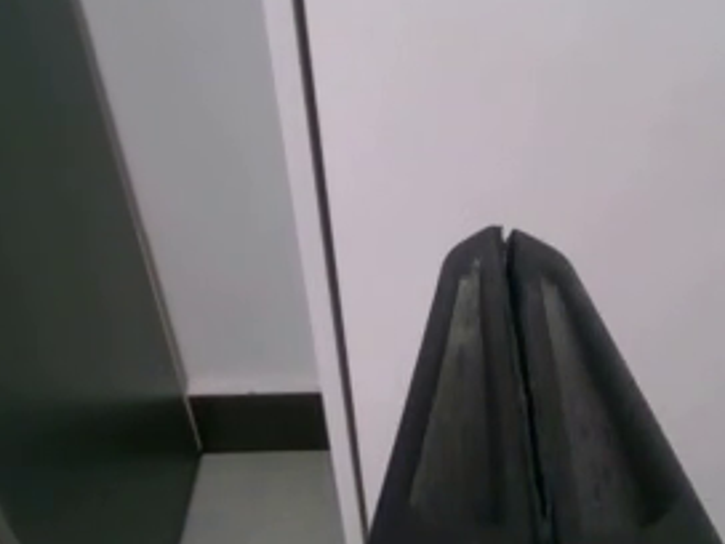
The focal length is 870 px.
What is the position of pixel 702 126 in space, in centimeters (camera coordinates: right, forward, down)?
(13.4, 34.8, -5.7)

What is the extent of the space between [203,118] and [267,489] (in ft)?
1.236

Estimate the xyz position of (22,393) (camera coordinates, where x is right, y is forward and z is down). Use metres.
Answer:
(-0.207, 0.554, 0.074)

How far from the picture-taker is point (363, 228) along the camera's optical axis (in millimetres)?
389

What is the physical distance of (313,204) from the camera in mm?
384

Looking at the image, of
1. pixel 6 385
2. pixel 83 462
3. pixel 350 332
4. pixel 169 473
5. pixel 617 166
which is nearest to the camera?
pixel 617 166

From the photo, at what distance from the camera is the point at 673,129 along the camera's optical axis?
35.0 centimetres

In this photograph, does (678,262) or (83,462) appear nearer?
(678,262)

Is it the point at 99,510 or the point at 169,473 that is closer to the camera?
the point at 99,510

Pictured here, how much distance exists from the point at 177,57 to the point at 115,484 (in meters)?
0.326

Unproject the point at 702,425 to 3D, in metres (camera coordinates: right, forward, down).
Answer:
(0.176, 0.454, 0.081)

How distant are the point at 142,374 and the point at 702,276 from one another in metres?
0.506

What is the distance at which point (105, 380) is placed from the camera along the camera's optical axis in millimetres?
681

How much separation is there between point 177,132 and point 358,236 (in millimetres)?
366

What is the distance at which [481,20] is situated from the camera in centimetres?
32.8

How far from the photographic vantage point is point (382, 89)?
0.348 meters

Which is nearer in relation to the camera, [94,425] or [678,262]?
[678,262]

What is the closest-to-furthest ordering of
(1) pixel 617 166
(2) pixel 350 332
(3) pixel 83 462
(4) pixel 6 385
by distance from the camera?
1. (1) pixel 617 166
2. (2) pixel 350 332
3. (4) pixel 6 385
4. (3) pixel 83 462

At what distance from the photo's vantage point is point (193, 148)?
0.724 m

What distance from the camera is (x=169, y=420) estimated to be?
825 mm

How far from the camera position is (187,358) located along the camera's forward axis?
86.3 centimetres

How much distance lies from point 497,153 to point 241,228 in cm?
43.6

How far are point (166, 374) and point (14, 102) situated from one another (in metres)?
0.332
